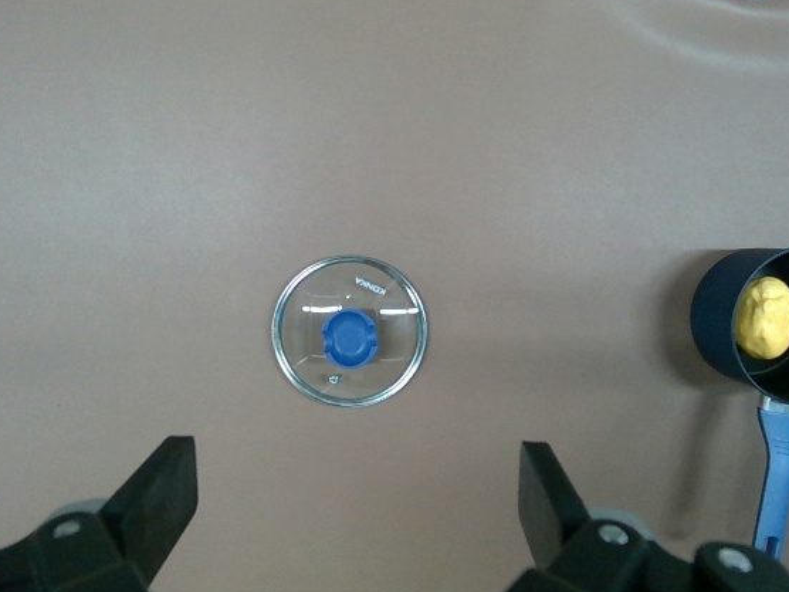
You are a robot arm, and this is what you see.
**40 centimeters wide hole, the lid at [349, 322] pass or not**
Yes

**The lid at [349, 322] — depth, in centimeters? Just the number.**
56.9

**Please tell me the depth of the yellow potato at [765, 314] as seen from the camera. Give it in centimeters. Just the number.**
59.5

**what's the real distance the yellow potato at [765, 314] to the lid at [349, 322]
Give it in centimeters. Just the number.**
45.2

